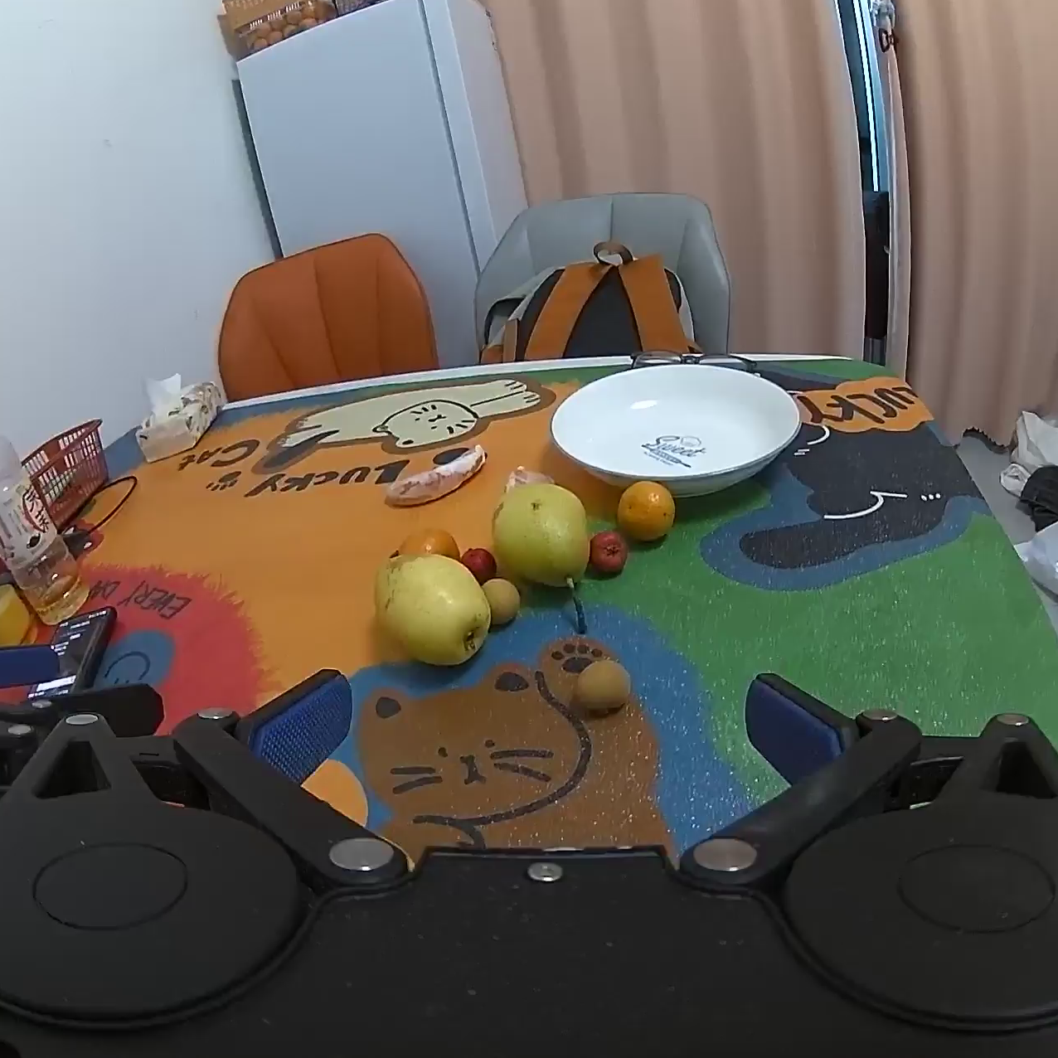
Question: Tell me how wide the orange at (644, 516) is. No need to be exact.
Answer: 4 centimetres

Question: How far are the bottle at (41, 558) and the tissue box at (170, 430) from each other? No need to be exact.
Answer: 33 centimetres

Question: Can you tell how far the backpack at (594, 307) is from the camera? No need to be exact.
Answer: 94 centimetres

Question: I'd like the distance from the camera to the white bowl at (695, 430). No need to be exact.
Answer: 53 centimetres

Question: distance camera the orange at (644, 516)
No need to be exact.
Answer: 40 centimetres

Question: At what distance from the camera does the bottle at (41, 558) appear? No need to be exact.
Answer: 43 centimetres

